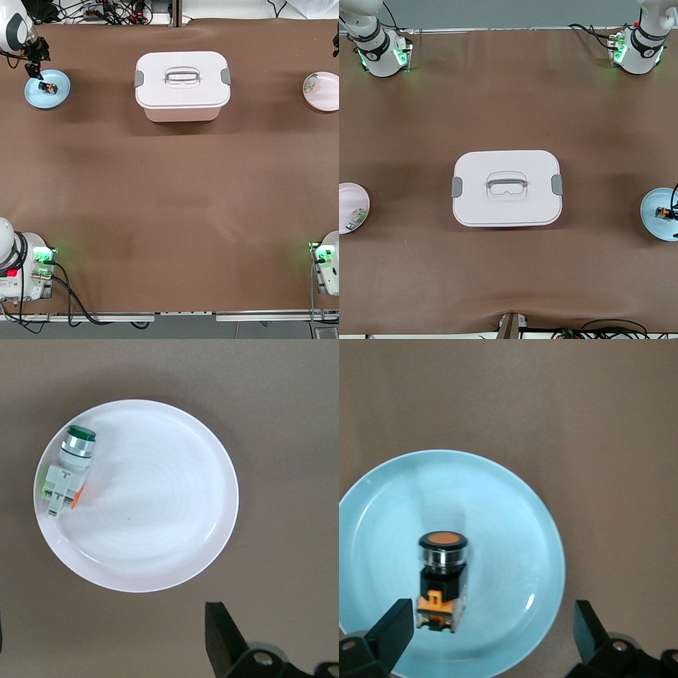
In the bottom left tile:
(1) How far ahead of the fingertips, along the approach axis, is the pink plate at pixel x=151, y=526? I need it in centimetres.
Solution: About 17.2 centimetres
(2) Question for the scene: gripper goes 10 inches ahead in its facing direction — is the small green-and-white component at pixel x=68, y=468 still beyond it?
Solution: No
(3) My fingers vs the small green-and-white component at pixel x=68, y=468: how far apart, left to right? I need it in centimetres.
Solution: Left 3.6 centimetres
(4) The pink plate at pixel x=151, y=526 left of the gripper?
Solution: No
